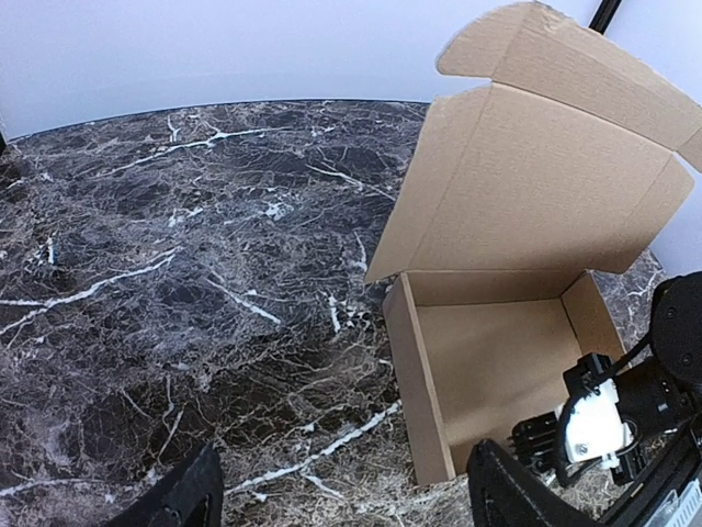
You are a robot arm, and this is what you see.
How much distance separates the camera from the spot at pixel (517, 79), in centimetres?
18.6 cm, roughly.
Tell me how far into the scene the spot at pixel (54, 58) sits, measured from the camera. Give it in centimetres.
37.8 cm from the camera.
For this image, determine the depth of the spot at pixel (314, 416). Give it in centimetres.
I'd estimate 30.0 cm.
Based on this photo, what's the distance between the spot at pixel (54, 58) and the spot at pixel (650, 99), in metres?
My estimate is 0.695 m.
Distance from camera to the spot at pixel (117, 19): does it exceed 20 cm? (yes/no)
Yes
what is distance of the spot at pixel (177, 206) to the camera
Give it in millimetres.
Approximately 399 mm.
